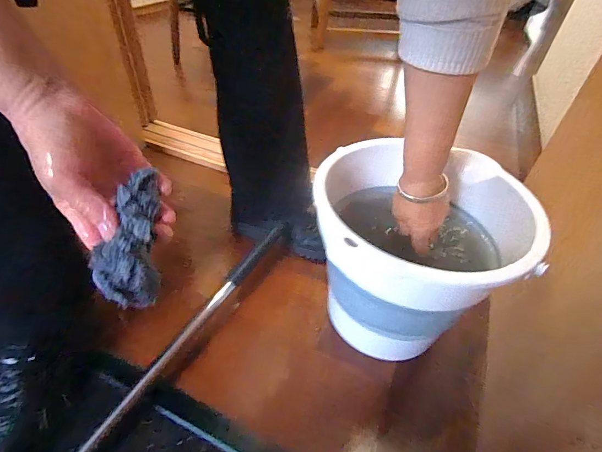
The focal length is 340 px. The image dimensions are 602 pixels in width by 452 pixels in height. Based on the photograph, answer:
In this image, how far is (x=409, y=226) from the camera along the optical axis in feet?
1.454

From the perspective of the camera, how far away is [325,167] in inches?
17.57

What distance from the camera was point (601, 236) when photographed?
13.18 inches

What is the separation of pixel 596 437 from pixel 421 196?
0.843ft

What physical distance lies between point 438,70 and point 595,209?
0.235 m

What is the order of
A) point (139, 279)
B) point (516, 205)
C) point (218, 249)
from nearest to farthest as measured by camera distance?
point (139, 279) → point (516, 205) → point (218, 249)

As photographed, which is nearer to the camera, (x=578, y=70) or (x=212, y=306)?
(x=212, y=306)

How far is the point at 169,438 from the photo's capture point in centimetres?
42.3

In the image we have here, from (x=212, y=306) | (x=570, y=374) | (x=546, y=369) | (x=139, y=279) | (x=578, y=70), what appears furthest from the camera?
(x=578, y=70)

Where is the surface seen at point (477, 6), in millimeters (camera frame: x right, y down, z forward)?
(135, -167, 262)

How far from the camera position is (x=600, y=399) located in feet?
0.875

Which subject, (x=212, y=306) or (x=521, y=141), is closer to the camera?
(x=212, y=306)

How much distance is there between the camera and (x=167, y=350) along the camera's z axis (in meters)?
0.457

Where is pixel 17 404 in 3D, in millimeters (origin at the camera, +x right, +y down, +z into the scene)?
(-325, 205, 392)

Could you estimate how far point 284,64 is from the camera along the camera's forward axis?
1.882ft

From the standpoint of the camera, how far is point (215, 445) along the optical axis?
0.422m

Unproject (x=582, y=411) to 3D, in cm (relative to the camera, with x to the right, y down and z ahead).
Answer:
(23.2, 15.3, 28.2)

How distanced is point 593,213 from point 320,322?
1.257 feet

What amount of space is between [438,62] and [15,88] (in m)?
0.326

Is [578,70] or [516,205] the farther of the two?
[578,70]

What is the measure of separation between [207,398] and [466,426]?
34.9 cm

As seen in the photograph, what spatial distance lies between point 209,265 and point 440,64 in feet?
1.684

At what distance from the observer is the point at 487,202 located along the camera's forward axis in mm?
474
